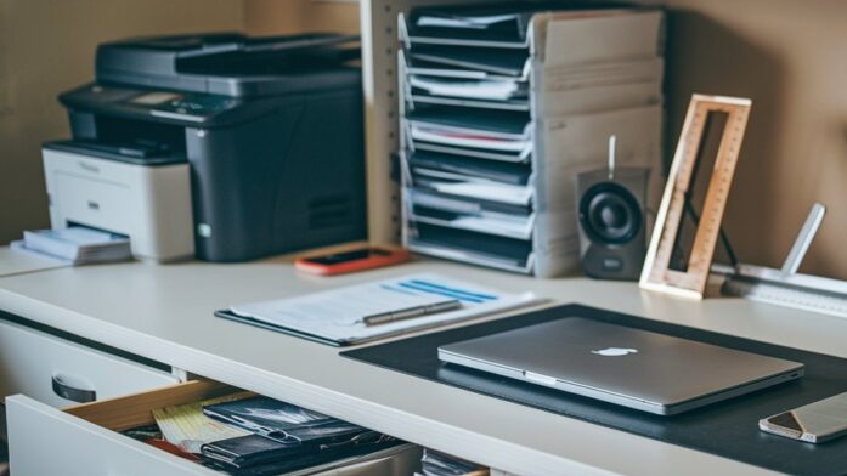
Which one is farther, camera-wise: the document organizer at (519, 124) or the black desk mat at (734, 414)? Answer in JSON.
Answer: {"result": "document organizer"}
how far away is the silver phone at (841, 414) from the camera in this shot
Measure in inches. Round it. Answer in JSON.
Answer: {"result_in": 69}
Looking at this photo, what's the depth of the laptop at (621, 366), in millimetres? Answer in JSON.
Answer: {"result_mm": 1863}
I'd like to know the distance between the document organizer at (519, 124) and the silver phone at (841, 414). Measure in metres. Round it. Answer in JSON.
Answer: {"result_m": 0.66}
